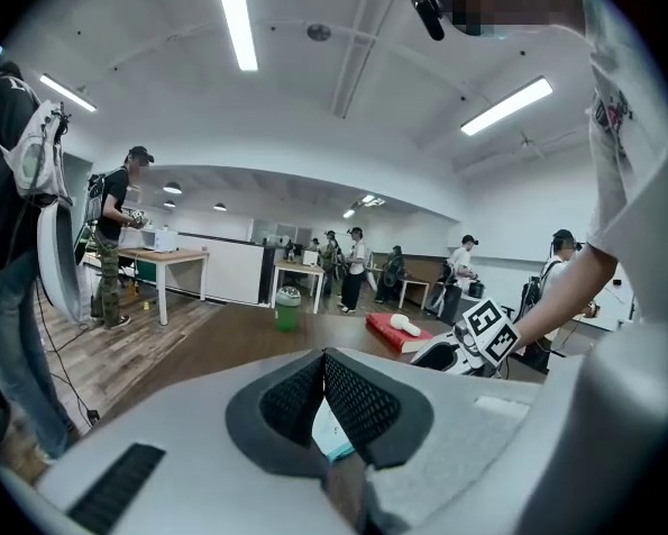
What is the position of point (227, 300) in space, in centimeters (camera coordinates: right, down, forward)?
(-168.4, 53.7, 238.9)

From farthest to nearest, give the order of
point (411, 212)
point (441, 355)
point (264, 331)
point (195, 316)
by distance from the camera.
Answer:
point (411, 212)
point (195, 316)
point (264, 331)
point (441, 355)

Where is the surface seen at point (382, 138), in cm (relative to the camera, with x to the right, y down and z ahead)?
(90.8, -234.4, 260.4)

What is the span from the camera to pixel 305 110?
2265 mm

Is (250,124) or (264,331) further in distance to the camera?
(250,124)

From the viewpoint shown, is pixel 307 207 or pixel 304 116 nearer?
pixel 304 116

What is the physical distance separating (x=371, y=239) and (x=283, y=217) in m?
3.11

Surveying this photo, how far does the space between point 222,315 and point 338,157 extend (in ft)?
9.30

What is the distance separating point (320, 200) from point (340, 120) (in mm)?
3061

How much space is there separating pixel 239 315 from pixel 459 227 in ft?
13.37

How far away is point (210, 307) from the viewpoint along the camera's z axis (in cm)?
217.0

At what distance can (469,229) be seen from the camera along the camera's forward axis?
2.99 m

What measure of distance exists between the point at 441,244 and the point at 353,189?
2567 millimetres

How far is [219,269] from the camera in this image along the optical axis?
2.30 metres

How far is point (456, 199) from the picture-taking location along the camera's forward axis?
9.876 feet

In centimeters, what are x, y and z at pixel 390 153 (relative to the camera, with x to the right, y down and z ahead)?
(104.4, -206.9, 267.3)

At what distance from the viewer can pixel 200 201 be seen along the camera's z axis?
4.70 meters

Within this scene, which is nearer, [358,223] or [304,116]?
[304,116]

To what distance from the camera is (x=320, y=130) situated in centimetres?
238.9

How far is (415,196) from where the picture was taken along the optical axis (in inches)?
111.87

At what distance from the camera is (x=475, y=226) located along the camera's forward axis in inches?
112.64

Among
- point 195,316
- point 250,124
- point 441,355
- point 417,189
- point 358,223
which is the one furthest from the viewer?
point 358,223

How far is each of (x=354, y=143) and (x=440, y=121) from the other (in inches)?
61.34
